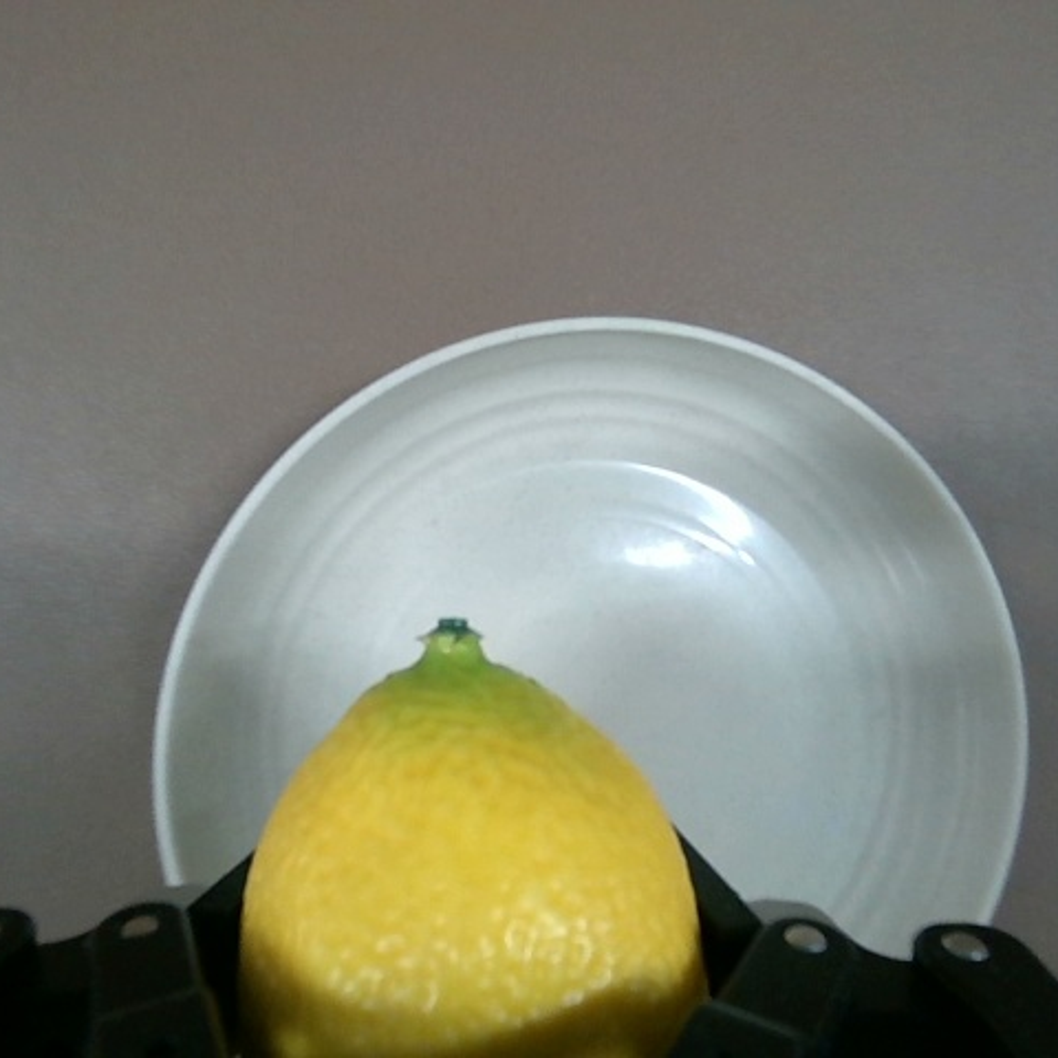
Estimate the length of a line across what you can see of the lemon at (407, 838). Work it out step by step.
Real size ≈ 5.6 cm
Opposite edges: (261, 838), (675, 838)
Size in the image = 675 − 261 = 414 px
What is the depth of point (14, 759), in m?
0.198
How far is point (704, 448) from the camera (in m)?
0.199
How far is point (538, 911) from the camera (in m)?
0.097
